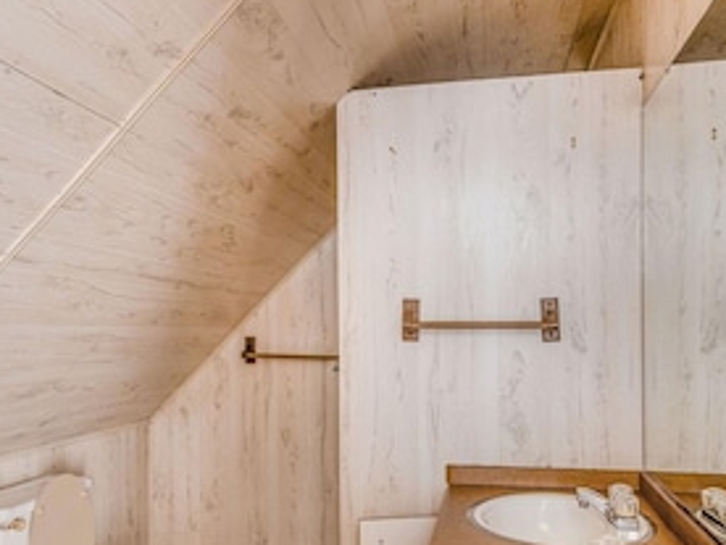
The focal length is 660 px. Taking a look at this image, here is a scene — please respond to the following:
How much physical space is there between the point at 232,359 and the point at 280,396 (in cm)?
30

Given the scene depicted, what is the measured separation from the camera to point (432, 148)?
2117 mm

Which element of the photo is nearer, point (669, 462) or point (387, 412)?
point (669, 462)

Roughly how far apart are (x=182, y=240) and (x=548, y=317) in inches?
44.8

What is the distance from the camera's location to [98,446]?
9.37 feet

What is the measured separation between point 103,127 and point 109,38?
8.0 inches

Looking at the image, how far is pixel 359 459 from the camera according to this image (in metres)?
2.04

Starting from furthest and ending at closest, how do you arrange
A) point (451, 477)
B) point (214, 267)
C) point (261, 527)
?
point (261, 527)
point (214, 267)
point (451, 477)

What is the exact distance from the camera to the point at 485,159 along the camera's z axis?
2094 millimetres

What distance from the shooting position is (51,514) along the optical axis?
215 centimetres

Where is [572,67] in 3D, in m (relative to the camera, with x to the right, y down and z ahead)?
(0.83, -0.79, 2.80)

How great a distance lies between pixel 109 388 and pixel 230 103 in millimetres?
1388

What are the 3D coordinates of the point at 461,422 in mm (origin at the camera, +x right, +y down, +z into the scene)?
(306, 481, 2026)

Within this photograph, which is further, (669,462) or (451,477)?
(451,477)

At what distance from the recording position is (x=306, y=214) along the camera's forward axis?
2.80m

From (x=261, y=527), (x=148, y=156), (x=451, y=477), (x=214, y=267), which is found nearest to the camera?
(x=148, y=156)

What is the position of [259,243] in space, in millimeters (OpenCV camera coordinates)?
(-410, -92, 2615)

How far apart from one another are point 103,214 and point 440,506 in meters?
1.23

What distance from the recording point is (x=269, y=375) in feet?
10.4

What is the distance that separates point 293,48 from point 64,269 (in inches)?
31.8

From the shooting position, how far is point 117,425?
298 cm

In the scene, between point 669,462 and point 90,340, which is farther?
point 90,340

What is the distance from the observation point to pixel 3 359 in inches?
68.6
